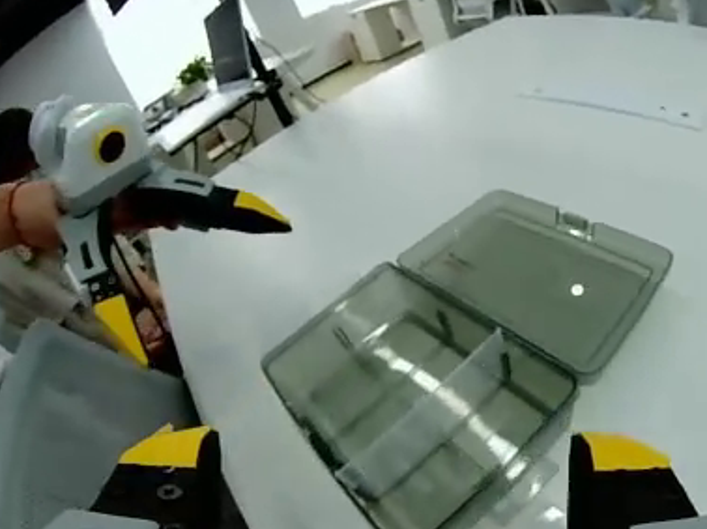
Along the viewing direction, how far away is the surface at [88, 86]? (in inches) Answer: 139.0
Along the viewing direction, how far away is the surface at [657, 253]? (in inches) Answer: 7.8
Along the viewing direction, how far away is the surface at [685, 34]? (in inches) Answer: 20.4
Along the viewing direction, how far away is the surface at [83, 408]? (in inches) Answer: 9.3
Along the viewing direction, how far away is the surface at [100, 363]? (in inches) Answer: 11.1
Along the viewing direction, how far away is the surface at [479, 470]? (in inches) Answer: 7.3
